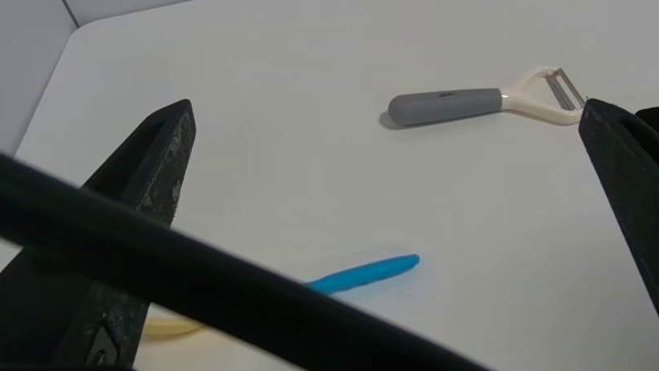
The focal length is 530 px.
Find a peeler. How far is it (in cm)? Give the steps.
Position in the image: (428, 107)
Edge pixels: (394, 97), (581, 95)
Size in the image = sqrt((581 - 394)^2 + (97 - 95)^2) = 187 px
Actual size ≈ 14.0 cm
Distance = focal length * actual size / size in the image = 530 * 14.0 / 187 = 39.7 cm
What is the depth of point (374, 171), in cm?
37.9
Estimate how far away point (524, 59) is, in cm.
44.4
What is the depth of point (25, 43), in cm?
51.4
